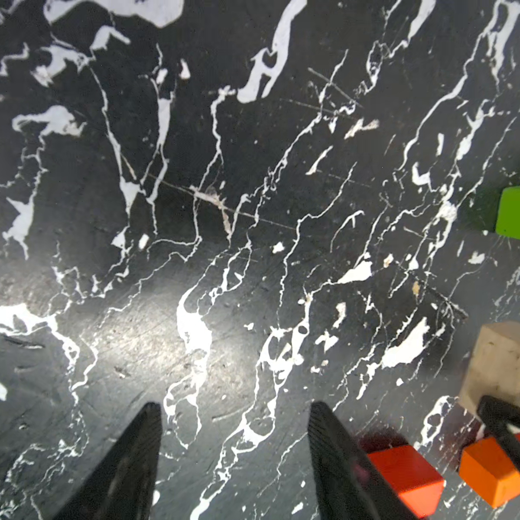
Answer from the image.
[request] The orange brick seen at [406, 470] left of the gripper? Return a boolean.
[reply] False
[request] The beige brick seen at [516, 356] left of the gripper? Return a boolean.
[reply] False
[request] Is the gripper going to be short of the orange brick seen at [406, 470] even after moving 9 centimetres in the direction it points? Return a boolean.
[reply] False
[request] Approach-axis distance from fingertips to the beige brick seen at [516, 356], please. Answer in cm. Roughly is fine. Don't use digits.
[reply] Six centimetres.
